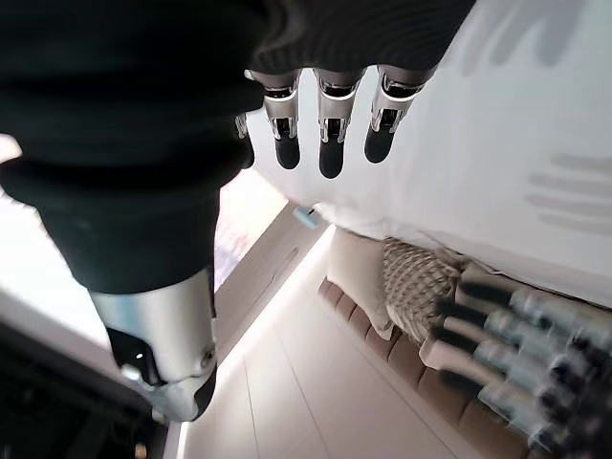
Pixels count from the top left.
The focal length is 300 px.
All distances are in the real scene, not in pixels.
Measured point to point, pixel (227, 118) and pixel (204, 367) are 4.2 inches apart.
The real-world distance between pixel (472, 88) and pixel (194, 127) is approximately 11.9 inches.
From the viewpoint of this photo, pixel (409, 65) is 3.6 inches away.
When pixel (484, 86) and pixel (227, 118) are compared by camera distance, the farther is pixel (484, 86).
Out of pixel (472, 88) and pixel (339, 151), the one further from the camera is pixel (472, 88).
